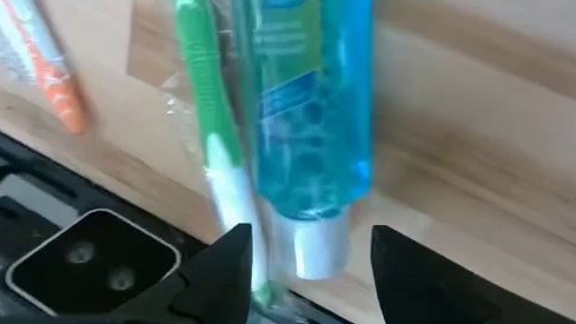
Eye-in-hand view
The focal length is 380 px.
Relative to my fingers, the plastic-wrapped green toothbrush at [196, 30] is on my left.
In gripper coordinates, the offset from the fingertips to the white-capped teal tube is 0.5 centimetres left, 6.2 centimetres up and 0.9 centimetres back.
The plastic-wrapped green toothbrush lies ahead of the gripper tips, along the gripper axis, by 1.9 centimetres.
